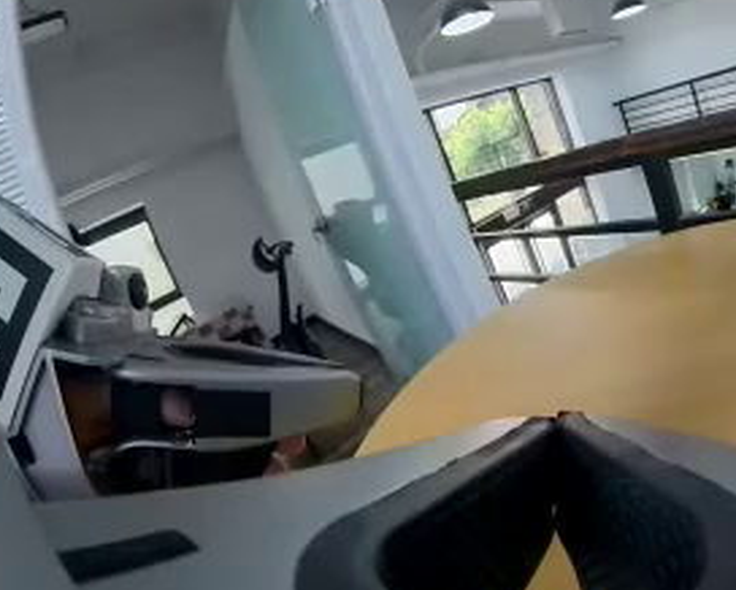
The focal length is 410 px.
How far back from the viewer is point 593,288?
72.0 centimetres

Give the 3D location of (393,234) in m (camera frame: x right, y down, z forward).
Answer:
(0.088, -0.222, 1.545)

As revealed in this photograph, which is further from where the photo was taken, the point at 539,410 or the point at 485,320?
the point at 485,320

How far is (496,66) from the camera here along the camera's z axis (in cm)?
468.7

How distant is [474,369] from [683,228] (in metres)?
0.623

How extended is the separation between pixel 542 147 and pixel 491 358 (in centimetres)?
611.6

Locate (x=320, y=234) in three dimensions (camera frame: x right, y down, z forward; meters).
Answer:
(-0.254, -0.314, 2.276)

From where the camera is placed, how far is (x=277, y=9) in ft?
5.335

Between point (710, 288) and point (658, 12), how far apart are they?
7.005 meters

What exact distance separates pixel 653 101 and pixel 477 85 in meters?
3.331

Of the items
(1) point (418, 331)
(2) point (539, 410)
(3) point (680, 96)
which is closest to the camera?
(2) point (539, 410)

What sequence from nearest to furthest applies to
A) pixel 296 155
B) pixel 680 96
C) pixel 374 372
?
pixel 296 155 < pixel 374 372 < pixel 680 96

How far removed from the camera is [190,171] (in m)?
3.887

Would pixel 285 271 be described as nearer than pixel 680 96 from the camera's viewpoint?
Yes

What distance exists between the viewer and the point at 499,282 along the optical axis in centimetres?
157.8

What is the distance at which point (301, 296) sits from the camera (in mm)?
4210

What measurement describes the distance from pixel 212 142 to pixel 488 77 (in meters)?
3.481

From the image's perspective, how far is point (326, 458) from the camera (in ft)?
7.247

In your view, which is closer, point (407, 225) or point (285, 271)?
point (407, 225)

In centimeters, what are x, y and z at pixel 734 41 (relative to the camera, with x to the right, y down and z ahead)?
(508.2, -371.3, 350.1)

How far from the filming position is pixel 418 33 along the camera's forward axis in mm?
4246

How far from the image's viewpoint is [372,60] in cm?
128.3

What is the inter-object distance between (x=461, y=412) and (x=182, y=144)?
3990 millimetres
